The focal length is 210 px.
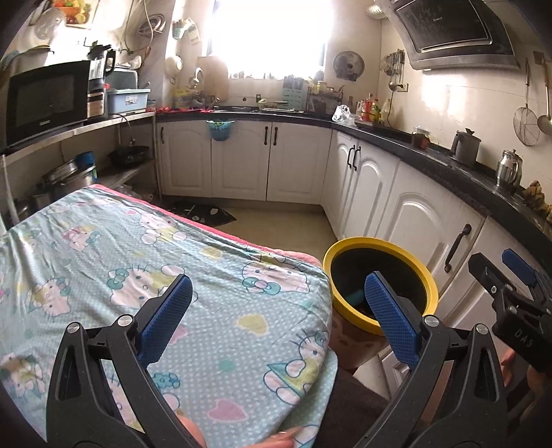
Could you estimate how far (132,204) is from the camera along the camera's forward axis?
1.397 ft

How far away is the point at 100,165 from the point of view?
108.3 cm

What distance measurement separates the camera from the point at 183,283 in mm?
98

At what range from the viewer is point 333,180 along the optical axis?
1.316 m

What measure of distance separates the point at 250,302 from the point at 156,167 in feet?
4.915

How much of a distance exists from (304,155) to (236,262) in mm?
1230

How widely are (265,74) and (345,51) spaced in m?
0.789

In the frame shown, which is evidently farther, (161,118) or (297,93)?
(297,93)

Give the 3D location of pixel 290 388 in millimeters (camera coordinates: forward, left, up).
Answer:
(158, -15, -165)

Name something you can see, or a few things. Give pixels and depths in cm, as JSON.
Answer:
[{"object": "teal cartoon-print cloth", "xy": [137, 275], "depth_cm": 25.8}]

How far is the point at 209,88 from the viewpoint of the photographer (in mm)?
1560

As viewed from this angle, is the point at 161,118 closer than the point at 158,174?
Yes

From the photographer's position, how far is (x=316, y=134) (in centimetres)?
133.3

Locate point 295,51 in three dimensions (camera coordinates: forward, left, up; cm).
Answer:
(151.5, -18.0, 156.3)

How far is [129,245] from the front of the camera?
0.303 metres

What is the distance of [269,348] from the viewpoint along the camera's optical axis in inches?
7.87

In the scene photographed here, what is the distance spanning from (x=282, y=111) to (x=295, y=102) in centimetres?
47.5

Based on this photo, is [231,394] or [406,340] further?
[231,394]
